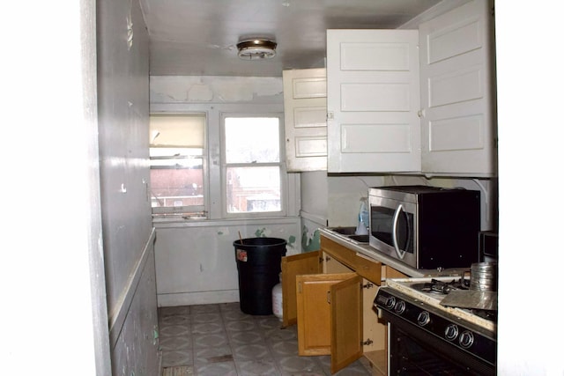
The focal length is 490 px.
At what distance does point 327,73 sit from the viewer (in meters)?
3.07

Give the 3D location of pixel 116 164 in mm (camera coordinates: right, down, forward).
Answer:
(-545, -78, 1609)

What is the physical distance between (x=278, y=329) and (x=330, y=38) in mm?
2468

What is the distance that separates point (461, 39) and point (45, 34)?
2.41 m

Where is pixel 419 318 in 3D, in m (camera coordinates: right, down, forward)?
(0.55, 0.52, 1.96)

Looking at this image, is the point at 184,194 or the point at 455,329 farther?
the point at 184,194

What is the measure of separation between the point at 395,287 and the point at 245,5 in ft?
5.93

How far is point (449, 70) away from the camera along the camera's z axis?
8.84 feet

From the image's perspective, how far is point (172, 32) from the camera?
338cm

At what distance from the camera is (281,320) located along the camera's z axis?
4.40 meters

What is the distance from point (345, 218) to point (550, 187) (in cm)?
346

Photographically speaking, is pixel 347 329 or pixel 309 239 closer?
pixel 347 329

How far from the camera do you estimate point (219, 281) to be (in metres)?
5.07

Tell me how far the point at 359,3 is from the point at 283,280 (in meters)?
2.26

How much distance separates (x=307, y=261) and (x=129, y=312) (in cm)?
244

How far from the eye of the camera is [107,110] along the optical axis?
56.5 inches

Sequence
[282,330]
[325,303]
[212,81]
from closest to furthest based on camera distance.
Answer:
[325,303]
[282,330]
[212,81]

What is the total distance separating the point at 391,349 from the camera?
231cm

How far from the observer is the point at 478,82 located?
2.45 m

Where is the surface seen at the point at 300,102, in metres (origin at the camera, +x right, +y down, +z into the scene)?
(0.15, -0.70, 4.02)

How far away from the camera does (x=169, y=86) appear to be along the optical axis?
486 centimetres

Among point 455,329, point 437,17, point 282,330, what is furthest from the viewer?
point 282,330

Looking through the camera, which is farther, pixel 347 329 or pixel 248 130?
pixel 248 130
